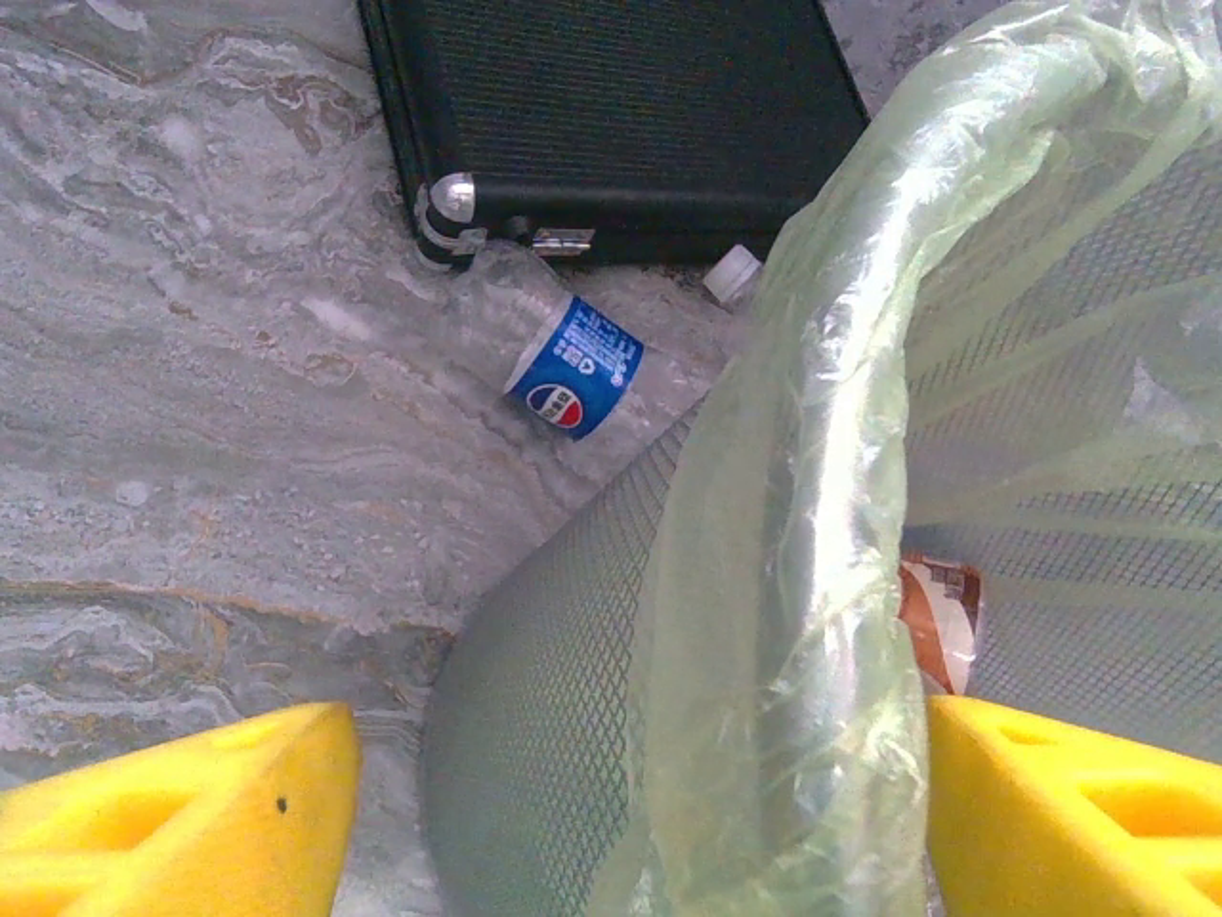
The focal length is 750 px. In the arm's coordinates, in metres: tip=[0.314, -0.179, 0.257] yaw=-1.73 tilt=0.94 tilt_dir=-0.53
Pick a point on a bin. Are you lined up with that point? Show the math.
Bin: at (802, 574)
Going straight down, the gripper lands at: (630, 741)
Offset right in the image ≈ -0.002 m
Offset up in the image ≈ 0.012 m
Image right, in the arm's axes = (cos(yaw), sin(yaw)) = (cos(-1.73), sin(-1.73)) = (-0.159, -0.987)
Image up, in the arm's axes = (-sin(yaw), cos(yaw)) = (0.987, -0.159)
Move = offset right · image right + offset up · image up = -0.002 · (-0.159, -0.987) + 0.012 · (0.987, -0.159) = (0.012, 0.000) m
Target = tip + move = (0.314, -0.179) + (0.012, 0.000) = (0.326, -0.179) m
Length of the move = √(0.012² + 0.000²) = 0.012 m
Lined up (within 0.02 m)? 0.012 < 0.02, so yes
